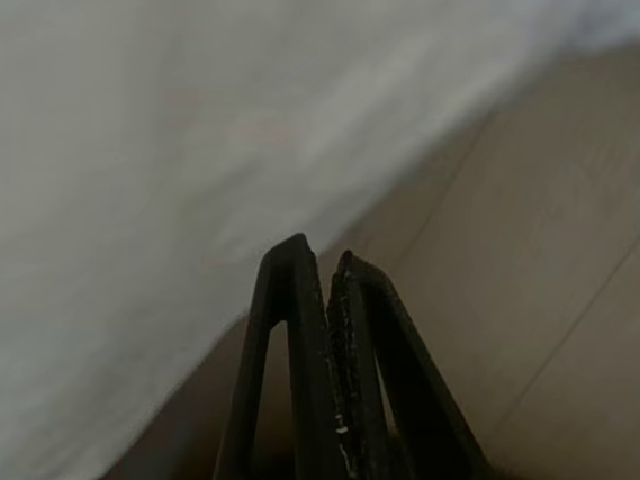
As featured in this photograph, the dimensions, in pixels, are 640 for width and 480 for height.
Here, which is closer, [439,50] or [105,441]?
[439,50]

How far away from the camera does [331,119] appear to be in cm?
26.6

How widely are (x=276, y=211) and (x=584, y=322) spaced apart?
25.86 inches

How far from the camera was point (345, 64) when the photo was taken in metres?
0.26

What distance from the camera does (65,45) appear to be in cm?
21.1

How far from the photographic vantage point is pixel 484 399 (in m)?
0.88

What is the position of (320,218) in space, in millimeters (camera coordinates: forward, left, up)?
(293, 1, 9)

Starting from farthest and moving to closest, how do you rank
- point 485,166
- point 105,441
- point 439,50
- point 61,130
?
point 485,166 > point 105,441 > point 439,50 > point 61,130

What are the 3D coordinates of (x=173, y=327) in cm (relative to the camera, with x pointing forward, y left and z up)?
(29.4, 6.1, -3.6)

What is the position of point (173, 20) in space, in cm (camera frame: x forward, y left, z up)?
(21.5, 4.4, 6.4)

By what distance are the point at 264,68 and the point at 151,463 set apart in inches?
30.95

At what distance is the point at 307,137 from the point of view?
266 millimetres

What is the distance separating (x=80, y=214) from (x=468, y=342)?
68.3 cm

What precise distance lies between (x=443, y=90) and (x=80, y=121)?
5.39 inches

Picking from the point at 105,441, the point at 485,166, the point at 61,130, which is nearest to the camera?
the point at 61,130

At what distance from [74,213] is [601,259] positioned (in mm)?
708

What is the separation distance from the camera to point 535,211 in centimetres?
81.7

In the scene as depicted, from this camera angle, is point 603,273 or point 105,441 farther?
point 603,273

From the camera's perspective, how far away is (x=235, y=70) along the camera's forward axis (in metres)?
0.23

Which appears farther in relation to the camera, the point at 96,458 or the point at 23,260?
the point at 96,458

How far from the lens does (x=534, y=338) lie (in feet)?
2.80

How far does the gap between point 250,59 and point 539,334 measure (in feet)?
2.29

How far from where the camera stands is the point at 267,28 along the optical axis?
0.761 feet
